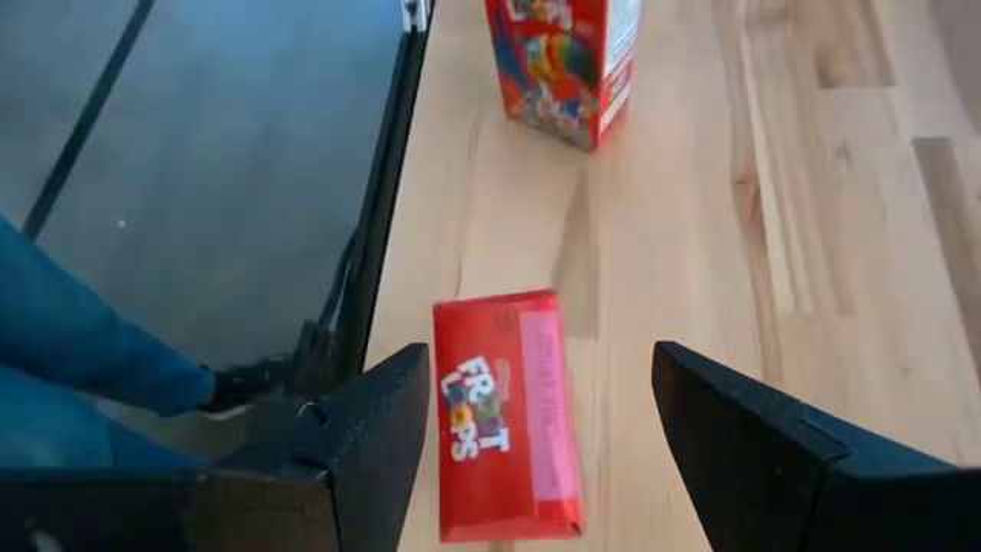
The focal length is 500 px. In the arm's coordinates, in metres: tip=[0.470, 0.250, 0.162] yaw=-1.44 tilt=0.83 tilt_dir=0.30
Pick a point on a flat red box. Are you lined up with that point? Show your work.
Flat red box: pixel (503, 413)
Where the gripper would land if it went straight down: (560, 400)
Offset right in the picture ≈ -0.016 m
Offset up in the picture ≈ -0.004 m
Picture right, in the arm's axes = (cos(yaw), sin(yaw)) = (cos(-1.44), sin(-1.44)) = (0.130, -0.991)
Picture up, in the arm's axes = (-sin(yaw), cos(yaw)) = (0.991, 0.130)
Move = offset right × picture right + offset up × picture up = -0.016 × (0.130, -0.991) + (-0.004) × (0.991, 0.130) = (-0.006, 0.015) m
Target = tip + move = (0.470, 0.250) + (-0.006, 0.015) = (0.464, 0.265) m
Length of the move = √((-0.006)² + 0.015²) = 0.016 m
Lined up (within 0.02 m)? 0.016 < 0.02, so yes
